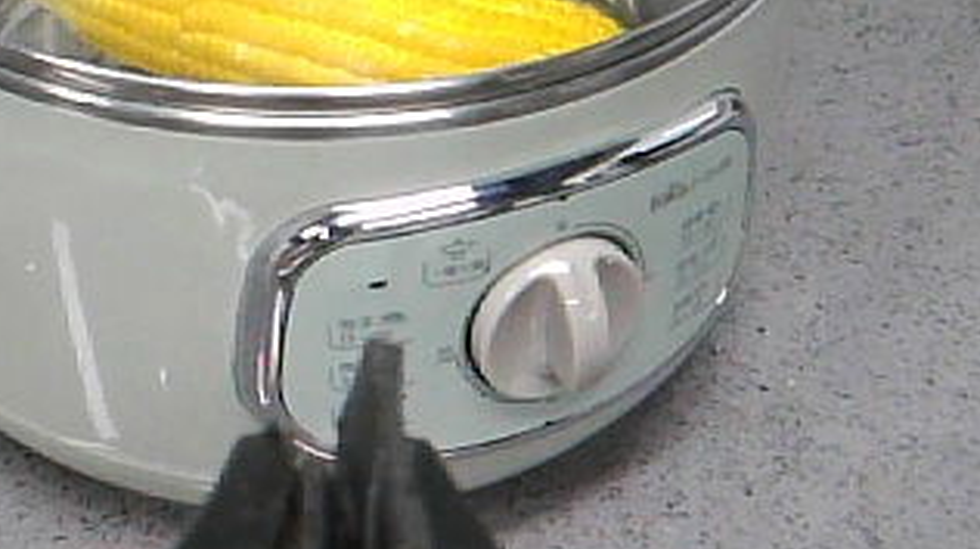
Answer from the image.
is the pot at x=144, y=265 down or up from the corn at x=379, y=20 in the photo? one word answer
down
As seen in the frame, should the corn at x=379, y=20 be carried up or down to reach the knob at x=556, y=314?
down
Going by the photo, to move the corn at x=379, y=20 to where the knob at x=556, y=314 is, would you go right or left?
right
